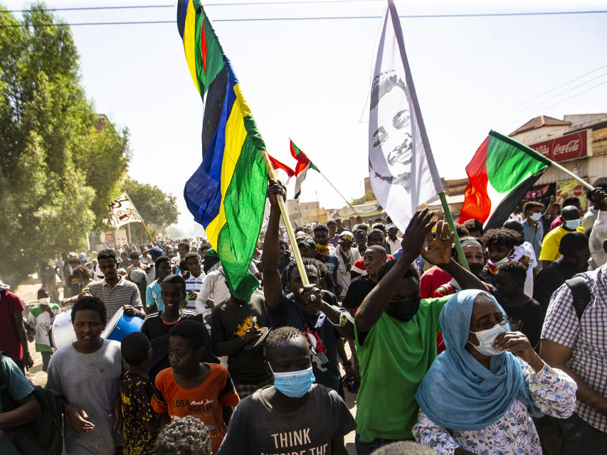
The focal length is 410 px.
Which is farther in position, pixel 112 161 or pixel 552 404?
pixel 112 161

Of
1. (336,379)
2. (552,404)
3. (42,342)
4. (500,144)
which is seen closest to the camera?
(552,404)

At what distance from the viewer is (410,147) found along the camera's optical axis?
3141 mm

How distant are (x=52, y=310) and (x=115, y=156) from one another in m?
19.9

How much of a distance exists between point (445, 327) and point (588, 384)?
3.42 feet

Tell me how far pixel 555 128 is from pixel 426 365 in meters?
35.7

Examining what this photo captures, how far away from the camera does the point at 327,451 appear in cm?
193

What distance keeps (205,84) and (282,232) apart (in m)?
9.70

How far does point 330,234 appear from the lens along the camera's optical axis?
12332mm

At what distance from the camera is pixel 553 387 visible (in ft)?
6.10

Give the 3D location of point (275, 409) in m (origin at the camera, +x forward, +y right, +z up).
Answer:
(1.88, -0.13, -0.83)

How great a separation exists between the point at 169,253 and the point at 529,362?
10.8 m

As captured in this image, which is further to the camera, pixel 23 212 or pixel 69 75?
pixel 69 75

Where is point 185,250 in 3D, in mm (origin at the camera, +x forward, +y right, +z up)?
(7847, -2235, -438)

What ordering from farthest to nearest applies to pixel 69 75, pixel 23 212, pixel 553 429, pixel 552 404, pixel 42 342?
pixel 69 75 > pixel 23 212 > pixel 42 342 > pixel 553 429 > pixel 552 404

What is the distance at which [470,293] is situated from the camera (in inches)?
77.6

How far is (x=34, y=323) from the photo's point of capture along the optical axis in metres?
6.54

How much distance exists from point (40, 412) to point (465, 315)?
247cm

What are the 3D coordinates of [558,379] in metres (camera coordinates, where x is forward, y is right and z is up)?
(1.86, 1.16, -0.69)

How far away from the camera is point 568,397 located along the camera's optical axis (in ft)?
6.07

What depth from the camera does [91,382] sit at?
2.74 metres

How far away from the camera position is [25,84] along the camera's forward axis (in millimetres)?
18409

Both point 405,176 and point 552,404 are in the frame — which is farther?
point 405,176
